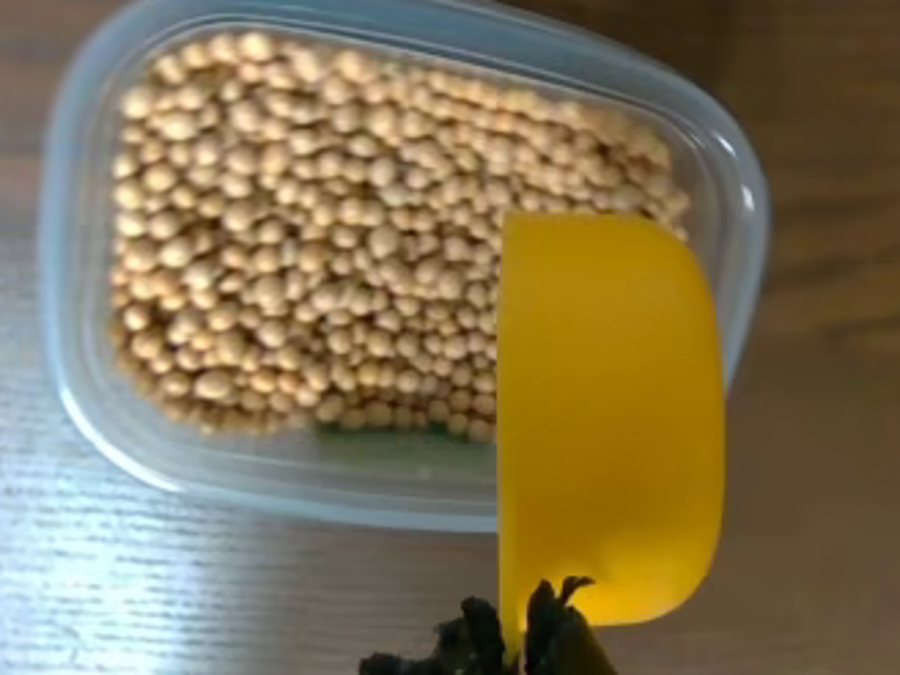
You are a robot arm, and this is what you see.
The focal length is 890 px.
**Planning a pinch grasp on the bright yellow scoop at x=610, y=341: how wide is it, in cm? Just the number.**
2.9

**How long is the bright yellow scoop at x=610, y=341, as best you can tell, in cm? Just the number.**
5.4

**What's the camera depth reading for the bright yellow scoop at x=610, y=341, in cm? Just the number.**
11.2

